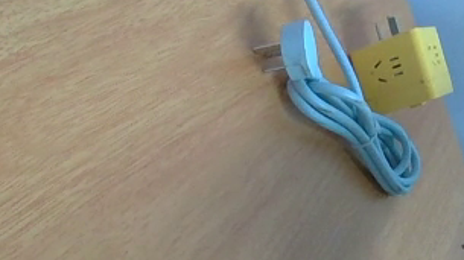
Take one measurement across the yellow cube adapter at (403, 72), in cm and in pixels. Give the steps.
Real size ≈ 5.9 cm
Edges: (390, 38), (417, 106)
Apparent size = √((417 − 390)² + (106 − 38)²) = 73 px
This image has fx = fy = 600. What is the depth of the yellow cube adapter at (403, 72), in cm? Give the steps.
Depth = focal length × real size ÷ apparent size = 600 × 5.9 ÷ 73 = 48.5 cm
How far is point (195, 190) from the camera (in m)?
0.320
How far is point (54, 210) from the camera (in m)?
0.249
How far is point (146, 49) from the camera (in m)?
0.312
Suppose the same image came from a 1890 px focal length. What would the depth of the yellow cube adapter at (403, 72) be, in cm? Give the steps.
Depth = focal length × real size ÷ apparent size = 1890 × 5.9 ÷ 73 = 152.8 cm
